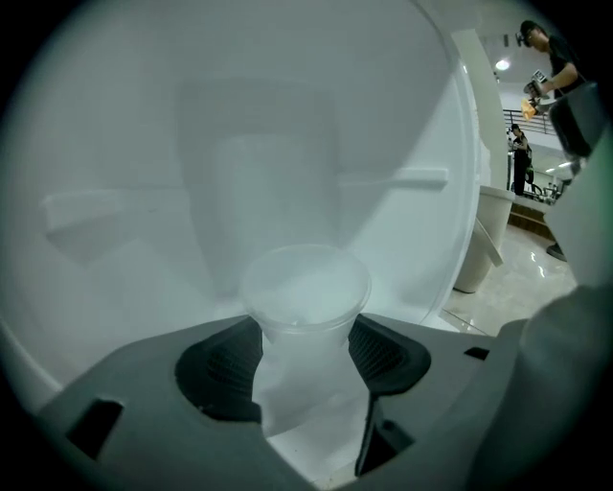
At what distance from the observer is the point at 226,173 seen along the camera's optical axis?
0.450 ft

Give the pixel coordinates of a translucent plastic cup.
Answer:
(305, 292)

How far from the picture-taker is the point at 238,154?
13.6 cm

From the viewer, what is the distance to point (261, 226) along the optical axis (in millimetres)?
175

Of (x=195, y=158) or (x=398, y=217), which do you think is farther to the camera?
(x=398, y=217)

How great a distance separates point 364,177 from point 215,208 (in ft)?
0.628

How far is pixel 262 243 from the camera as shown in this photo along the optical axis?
7.20 inches

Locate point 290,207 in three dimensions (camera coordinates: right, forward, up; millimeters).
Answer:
(-22, 185, 47)

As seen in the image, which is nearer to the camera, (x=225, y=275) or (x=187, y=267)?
(x=187, y=267)

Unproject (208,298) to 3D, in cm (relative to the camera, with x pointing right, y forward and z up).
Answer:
(-12.8, 16.0, -7.1)

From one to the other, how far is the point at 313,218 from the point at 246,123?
0.482 feet

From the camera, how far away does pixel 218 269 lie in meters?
0.163

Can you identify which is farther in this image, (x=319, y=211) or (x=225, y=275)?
(x=319, y=211)

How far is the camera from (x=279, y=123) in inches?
5.56

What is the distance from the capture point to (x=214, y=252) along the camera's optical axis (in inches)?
6.09

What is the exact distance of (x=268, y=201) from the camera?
0.170m

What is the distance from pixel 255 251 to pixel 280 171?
0.106 meters

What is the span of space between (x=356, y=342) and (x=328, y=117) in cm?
25.1
